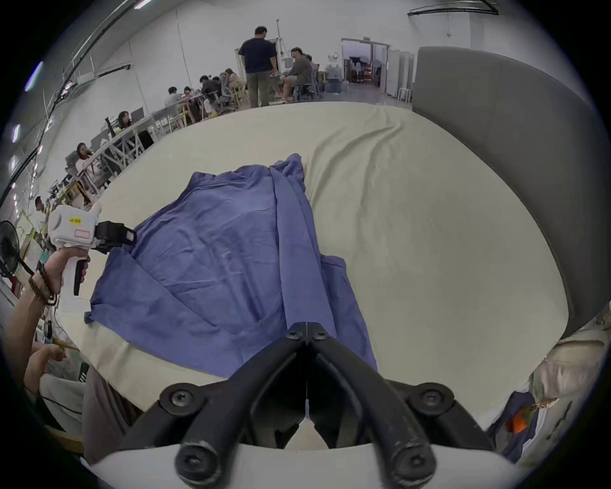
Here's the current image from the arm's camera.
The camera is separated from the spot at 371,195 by 313 millimetres.
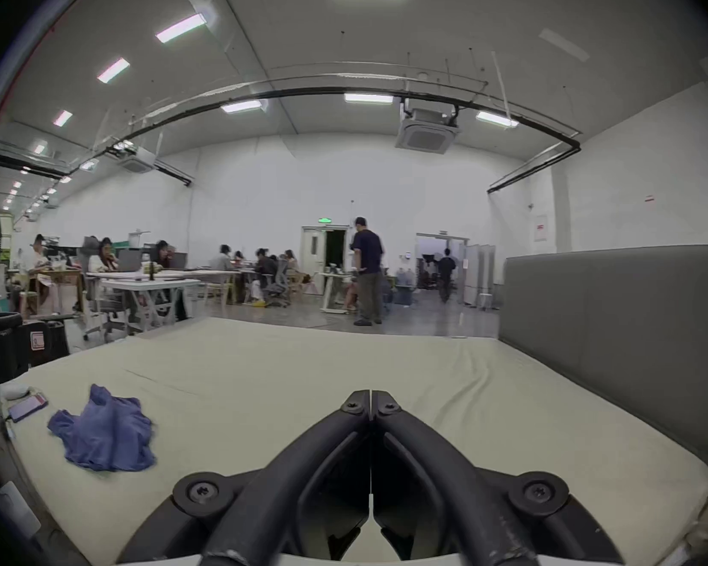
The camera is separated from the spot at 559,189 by 5496 millimetres.
